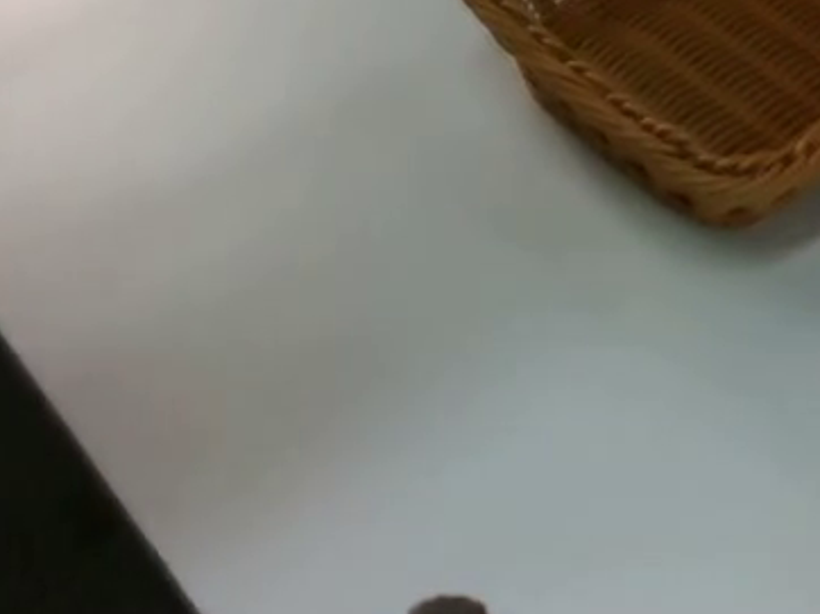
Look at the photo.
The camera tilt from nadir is 43°.
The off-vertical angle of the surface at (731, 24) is 89°.
